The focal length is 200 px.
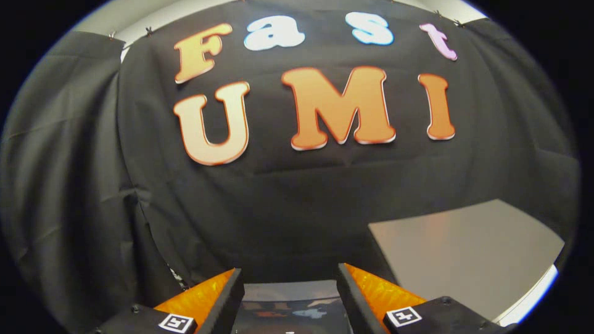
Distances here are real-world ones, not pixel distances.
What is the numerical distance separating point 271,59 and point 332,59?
218 mm

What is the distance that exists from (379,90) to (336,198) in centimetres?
47.7

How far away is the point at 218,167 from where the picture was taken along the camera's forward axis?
27.37 inches

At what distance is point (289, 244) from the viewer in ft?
2.369

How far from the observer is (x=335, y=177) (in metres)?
0.683

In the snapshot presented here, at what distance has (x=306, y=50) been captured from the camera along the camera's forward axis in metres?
0.634

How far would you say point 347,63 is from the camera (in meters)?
0.637

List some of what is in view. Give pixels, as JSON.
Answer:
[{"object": "grey desk", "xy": [461, 256]}]

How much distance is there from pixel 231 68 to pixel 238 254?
84.7 centimetres

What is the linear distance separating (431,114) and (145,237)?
1276 millimetres

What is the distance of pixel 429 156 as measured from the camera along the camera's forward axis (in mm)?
673

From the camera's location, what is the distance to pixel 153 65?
624mm

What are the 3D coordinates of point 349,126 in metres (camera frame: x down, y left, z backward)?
(-0.160, -0.177, -0.659)

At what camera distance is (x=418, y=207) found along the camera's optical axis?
2.280 ft

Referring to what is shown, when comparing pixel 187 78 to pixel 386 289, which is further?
pixel 187 78

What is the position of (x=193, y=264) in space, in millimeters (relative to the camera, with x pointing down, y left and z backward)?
(505, 478, -741)
